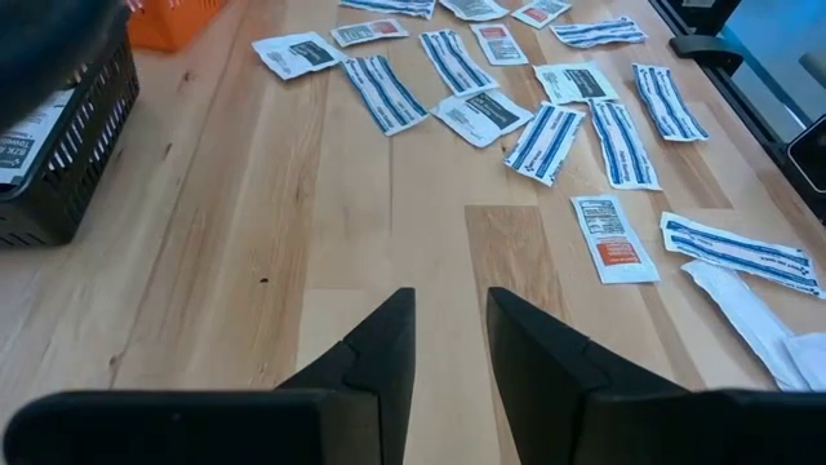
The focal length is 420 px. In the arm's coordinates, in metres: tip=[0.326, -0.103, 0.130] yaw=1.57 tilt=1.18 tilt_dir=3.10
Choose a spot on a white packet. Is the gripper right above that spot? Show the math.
White packet: at (621, 257)
Going straight down, the gripper lands at: (420, 448)
Error right in the picture: about 0.113 m
Error up in the picture: about 0.099 m
Picture right, in the arm's axes = (cos(yaw), sin(yaw)) = (cos(1.57), sin(1.57)) = (0.001, 1.000)
Picture up, in the arm's axes = (-sin(yaw), cos(yaw)) = (-1.000, 0.001)
Move = error right * picture right + error up * picture up = 0.113 * (0.001, 1.000) + 0.099 * (-1.000, 0.001) = (-0.099, 0.113) m
Goal = tip + move = (0.326, -0.103) + (-0.099, 0.113) = (0.227, 0.010) m
Length of the move = sqrt((-0.099)^2 + 0.113^2) = 0.150 m
Lined up (within 0.02 m)? 0.150 >= 0.02, so no
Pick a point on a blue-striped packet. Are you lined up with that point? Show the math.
Blue-striped packet: at (678, 127)
Going straight down, the gripper lands at: (420, 448)
Error right in the picture: about 0.190 m
Error up in the picture: about 0.217 m
Picture right, in the arm's axes = (cos(yaw), sin(yaw)) = (cos(1.57), sin(1.57)) = (0.001, 1.000)
Picture up, in the arm's axes = (-sin(yaw), cos(yaw)) = (-1.000, 0.001)
Move = error right * picture right + error up * picture up = 0.190 * (0.001, 1.000) + 0.217 * (-1.000, 0.001) = (-0.217, 0.190) m
Goal = tip + move = (0.326, -0.103) + (-0.217, 0.190) = (0.109, 0.087) m
Length of the move = sqrt((-0.217)^2 + 0.190^2) = 0.288 m
Lined up (within 0.02 m)? 0.288 >= 0.02, so no
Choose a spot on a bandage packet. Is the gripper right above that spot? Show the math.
Bandage packet: at (537, 155)
Going straight down, the gripper lands at: (420, 448)
Error right in the picture: about 0.075 m
Error up in the picture: about 0.175 m
Picture right, in the arm's axes = (cos(yaw), sin(yaw)) = (cos(1.57), sin(1.57)) = (0.001, 1.000)
Picture up, in the arm's axes = (-sin(yaw), cos(yaw)) = (-1.000, 0.001)
Move = error right * picture right + error up * picture up = 0.075 * (0.001, 1.000) + 0.175 * (-1.000, 0.001) = (-0.175, 0.075) m
Goal = tip + move = (0.326, -0.103) + (-0.175, 0.075) = (0.151, -0.028) m
Length of the move = sqrt((-0.175)^2 + 0.075^2) = 0.190 m
Lined up (within 0.02 m)? 0.190 >= 0.02, so no
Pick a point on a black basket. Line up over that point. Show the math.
Black basket: at (44, 204)
Going straight down, the gripper lands at: (420, 448)
Error right in the picture: about -0.174 m
Error up in the picture: about 0.078 m
Picture right, in the arm's axes = (cos(yaw), sin(yaw)) = (cos(1.57), sin(1.57)) = (0.001, 1.000)
Picture up, in the arm's axes = (-sin(yaw), cos(yaw)) = (-1.000, 0.001)
Move = error right * picture right + error up * picture up = -0.174 * (0.001, 1.000) + 0.078 * (-1.000, 0.001) = (-0.078, -0.174) m
Goal = tip + move = (0.326, -0.103) + (-0.078, -0.174) = (0.248, -0.277) m
Length of the move = sqrt((-0.078)^2 + (-0.174)^2) = 0.191 m
Lined up to begin with (within 0.02 m)? 0.191 >= 0.02, so no
